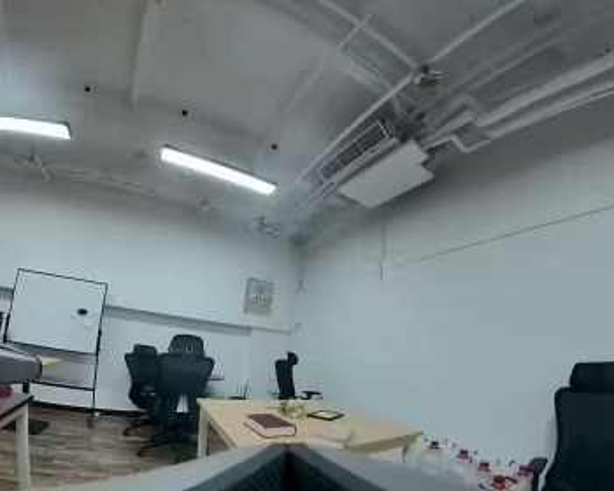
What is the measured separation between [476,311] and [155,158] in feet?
12.574

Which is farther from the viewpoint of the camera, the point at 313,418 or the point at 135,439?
the point at 135,439

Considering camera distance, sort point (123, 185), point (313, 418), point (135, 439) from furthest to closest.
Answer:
point (123, 185), point (135, 439), point (313, 418)

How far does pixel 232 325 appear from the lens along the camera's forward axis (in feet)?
12.064

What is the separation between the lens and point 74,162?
108.61 inches

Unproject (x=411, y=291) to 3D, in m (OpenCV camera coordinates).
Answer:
(1.028, 0.424, 2.490)

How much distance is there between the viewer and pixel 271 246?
4.363 m

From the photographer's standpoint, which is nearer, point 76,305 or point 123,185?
point 76,305

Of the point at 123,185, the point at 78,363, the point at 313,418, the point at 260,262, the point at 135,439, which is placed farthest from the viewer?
the point at 260,262

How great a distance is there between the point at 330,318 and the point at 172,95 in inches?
124.61

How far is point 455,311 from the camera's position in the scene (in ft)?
6.671

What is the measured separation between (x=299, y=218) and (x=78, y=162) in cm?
308.0

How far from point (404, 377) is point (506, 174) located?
6.603 ft

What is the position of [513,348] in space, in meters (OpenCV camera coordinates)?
(1.484, 0.638, 1.524)

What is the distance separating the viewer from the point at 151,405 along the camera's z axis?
1843mm

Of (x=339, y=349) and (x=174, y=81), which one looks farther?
(x=339, y=349)

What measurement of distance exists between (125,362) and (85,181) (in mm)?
2552

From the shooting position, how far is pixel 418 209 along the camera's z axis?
2765mm

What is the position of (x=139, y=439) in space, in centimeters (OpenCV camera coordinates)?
(-176.9, 192.3, 193.9)

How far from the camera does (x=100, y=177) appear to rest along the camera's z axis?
289.4 cm

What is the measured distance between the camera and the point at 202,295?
3.527m

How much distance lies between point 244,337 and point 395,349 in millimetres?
2290

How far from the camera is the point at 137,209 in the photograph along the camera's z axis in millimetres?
3399
